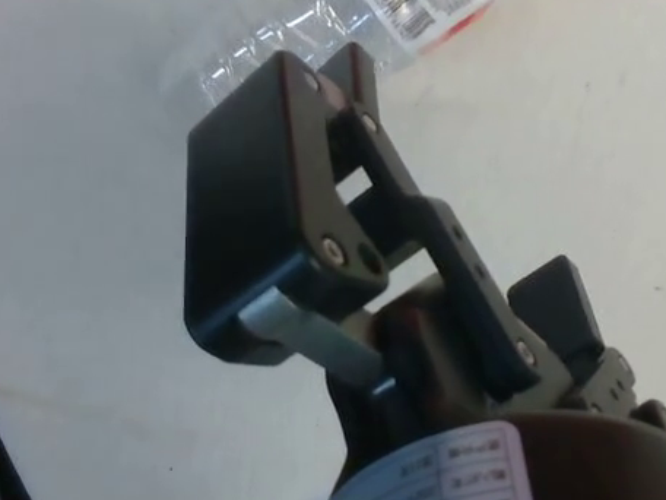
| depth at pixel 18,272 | 54.8 cm. |
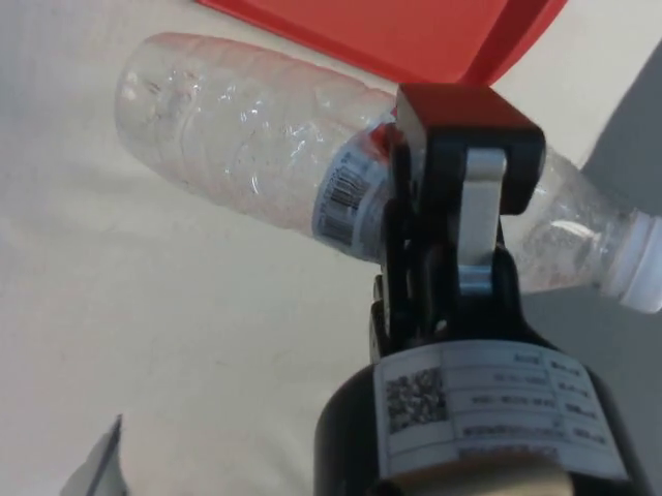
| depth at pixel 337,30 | 46.6 cm. |
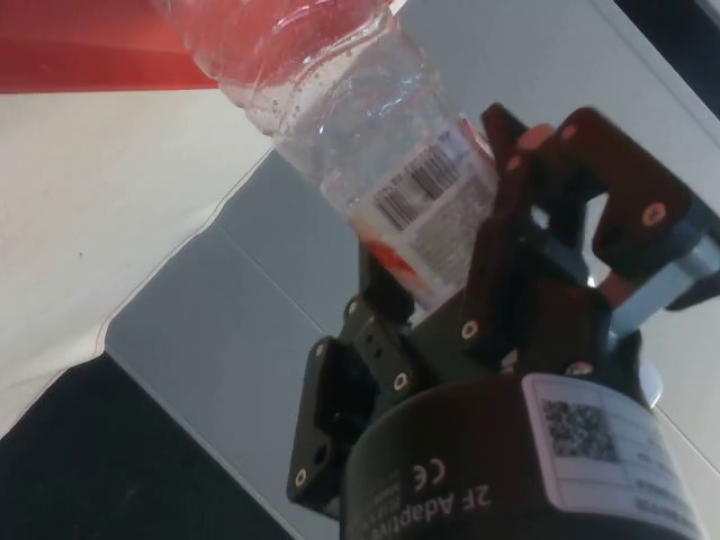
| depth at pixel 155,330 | 148.8 cm. |
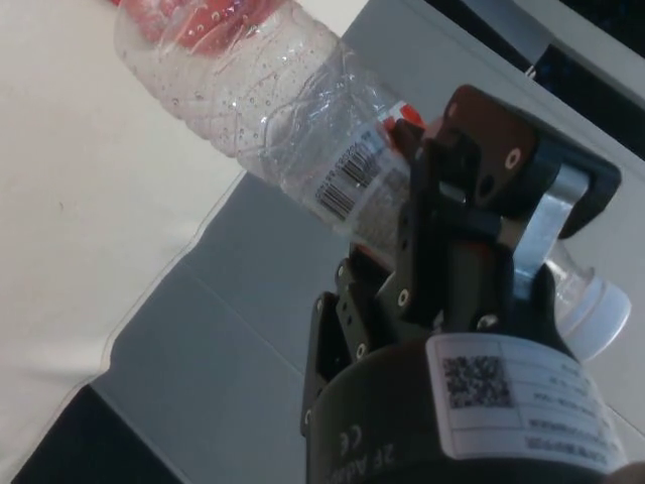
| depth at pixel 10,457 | 83.0 cm. |
